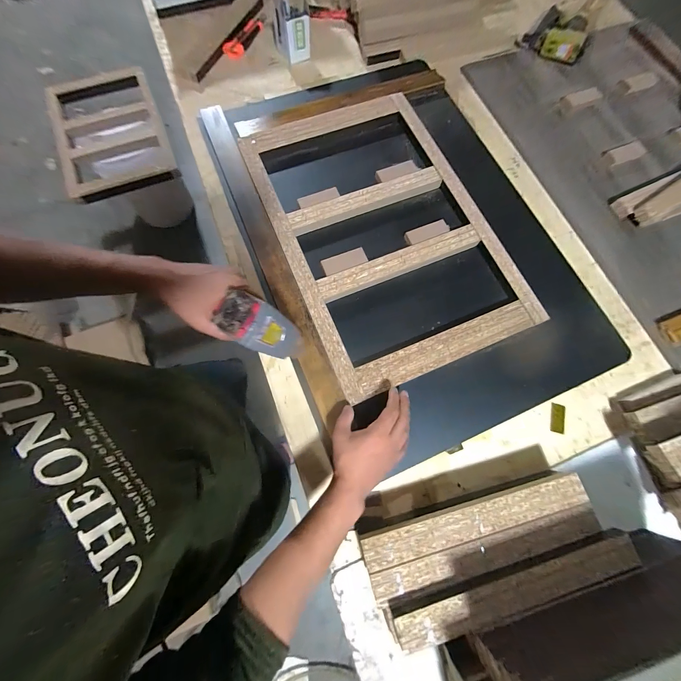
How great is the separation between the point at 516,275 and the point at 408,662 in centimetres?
60.5

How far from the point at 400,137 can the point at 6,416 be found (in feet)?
2.398

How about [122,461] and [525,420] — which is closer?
[122,461]

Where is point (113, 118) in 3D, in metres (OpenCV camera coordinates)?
(-0.886, -0.867, 1.169)

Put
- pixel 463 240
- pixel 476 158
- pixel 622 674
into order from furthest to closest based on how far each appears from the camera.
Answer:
pixel 476 158, pixel 463 240, pixel 622 674

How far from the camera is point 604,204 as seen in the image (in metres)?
0.614

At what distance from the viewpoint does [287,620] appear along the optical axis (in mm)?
286

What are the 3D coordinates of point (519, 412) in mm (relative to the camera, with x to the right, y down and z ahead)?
(294, 118, 494)

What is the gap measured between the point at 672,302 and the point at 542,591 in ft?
1.878

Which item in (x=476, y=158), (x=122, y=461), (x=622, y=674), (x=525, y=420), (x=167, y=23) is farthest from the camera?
(x=167, y=23)

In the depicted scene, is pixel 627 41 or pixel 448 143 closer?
pixel 448 143

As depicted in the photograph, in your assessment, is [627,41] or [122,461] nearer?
[122,461]

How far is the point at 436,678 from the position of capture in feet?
1.312

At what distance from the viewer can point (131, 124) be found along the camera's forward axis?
3.857 ft

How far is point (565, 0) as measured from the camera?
869mm

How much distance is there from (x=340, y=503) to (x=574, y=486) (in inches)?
12.77

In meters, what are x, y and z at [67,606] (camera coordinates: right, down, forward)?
(-0.138, 0.134, 0.151)

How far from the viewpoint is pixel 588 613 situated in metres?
0.329

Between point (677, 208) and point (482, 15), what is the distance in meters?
0.680

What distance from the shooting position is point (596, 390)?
20.24 inches

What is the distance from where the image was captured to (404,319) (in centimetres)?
52.7

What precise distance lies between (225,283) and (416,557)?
0.409 metres

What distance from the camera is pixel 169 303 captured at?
0.312 metres
